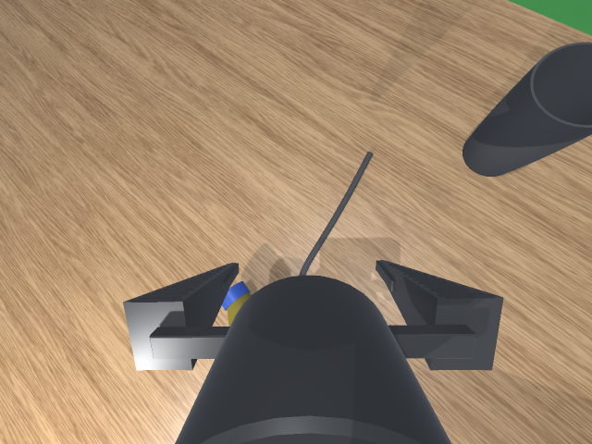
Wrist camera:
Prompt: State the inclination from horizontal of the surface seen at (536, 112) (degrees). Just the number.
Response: 89

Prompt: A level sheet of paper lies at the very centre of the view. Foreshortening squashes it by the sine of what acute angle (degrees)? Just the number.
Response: 76

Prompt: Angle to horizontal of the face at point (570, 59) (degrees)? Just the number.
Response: 90

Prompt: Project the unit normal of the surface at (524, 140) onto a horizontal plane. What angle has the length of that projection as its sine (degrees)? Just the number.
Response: 89

